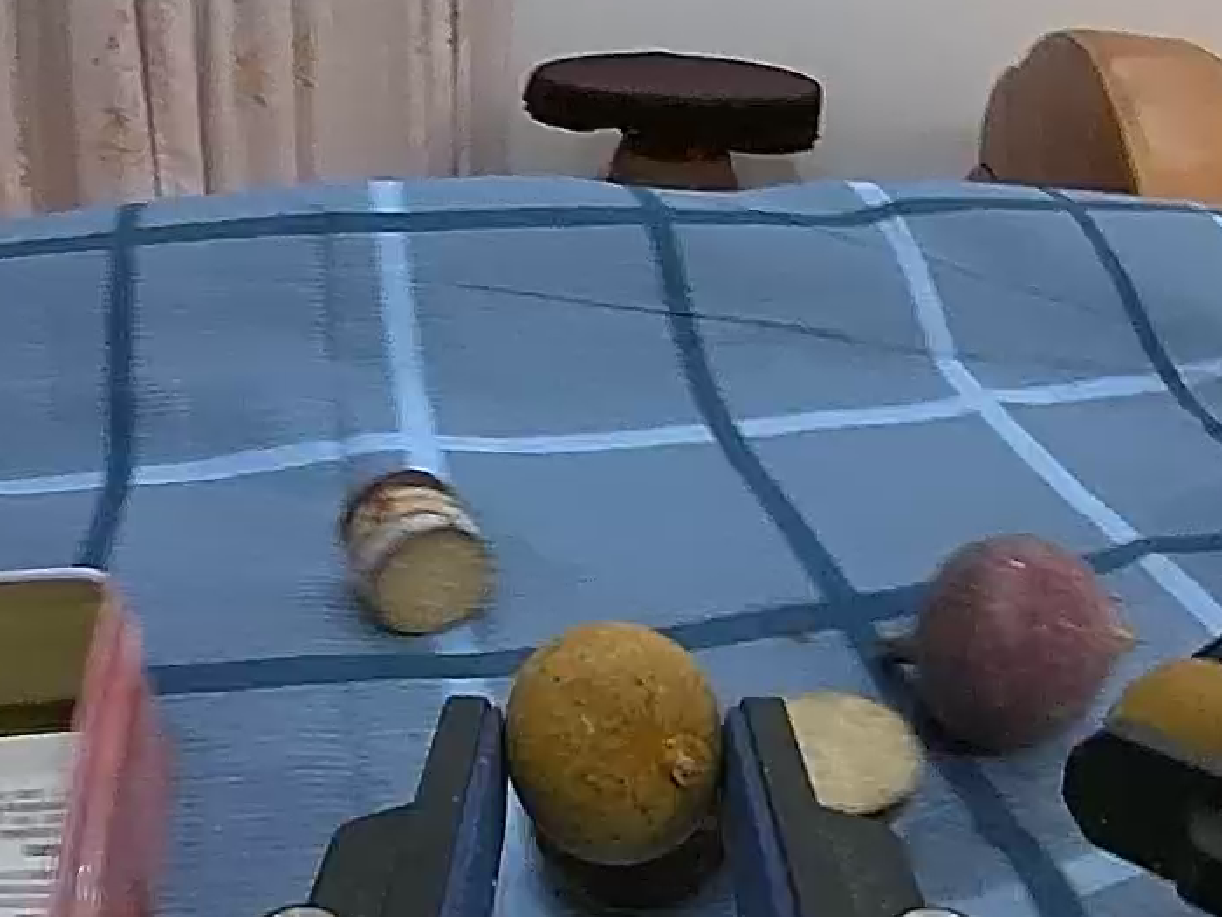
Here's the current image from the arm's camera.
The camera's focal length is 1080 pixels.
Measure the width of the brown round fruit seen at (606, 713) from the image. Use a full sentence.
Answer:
From the image, the width of the brown round fruit seen at (606, 713) is estimated at 2.3 centimeters.
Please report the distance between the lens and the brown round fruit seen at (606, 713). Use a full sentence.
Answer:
The z-distance from the camera to the brown round fruit seen at (606, 713) is 11.1 centimeters.
